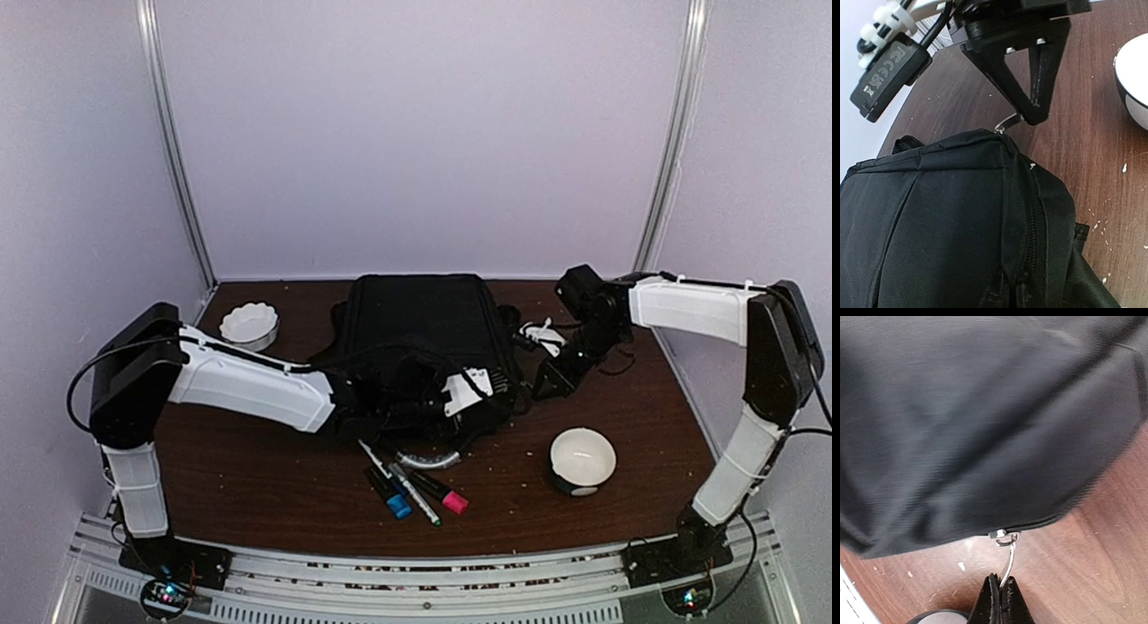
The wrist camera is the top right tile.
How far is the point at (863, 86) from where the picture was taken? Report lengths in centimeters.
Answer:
10.2 cm
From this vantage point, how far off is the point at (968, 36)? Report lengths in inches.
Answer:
4.2 in
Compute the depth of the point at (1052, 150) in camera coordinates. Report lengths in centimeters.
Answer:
23.2 cm
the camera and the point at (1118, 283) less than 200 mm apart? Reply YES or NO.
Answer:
YES
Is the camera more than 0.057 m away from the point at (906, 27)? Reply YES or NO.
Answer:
YES
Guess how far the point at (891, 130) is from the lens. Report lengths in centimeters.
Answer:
50.3 cm
